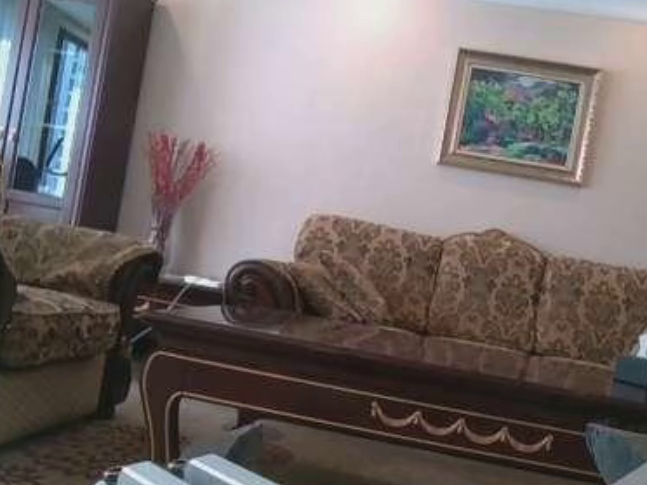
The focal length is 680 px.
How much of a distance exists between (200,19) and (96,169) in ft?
3.483

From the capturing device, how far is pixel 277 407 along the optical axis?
1726 mm

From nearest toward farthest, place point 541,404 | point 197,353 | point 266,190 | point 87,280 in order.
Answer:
point 541,404 < point 197,353 < point 87,280 < point 266,190

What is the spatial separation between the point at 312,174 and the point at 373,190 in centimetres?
35.7

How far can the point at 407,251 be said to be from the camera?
3.460 meters

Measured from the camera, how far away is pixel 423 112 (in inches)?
148.69

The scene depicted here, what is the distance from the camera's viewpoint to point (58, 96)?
385.9 centimetres

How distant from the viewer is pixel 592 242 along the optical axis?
3.539 meters

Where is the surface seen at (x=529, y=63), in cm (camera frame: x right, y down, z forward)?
(112.2, -97.5, 366.1)

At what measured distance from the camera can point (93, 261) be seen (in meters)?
2.457

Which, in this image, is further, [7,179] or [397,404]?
[7,179]

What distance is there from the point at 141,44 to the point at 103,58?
384mm

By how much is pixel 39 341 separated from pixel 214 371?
54.7 cm

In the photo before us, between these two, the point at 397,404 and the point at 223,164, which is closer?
the point at 397,404

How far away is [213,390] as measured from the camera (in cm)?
176.5

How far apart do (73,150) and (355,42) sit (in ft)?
5.319

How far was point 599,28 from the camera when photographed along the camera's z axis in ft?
11.845

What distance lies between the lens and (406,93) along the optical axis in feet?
12.479

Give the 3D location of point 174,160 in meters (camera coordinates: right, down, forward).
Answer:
(-0.815, -0.448, 3.912)

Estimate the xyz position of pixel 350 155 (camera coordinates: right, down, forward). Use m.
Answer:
(0.157, -0.482, 3.846)

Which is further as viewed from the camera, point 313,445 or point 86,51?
point 86,51

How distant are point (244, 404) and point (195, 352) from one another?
18.4 cm

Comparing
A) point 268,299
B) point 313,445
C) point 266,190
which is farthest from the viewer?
point 266,190
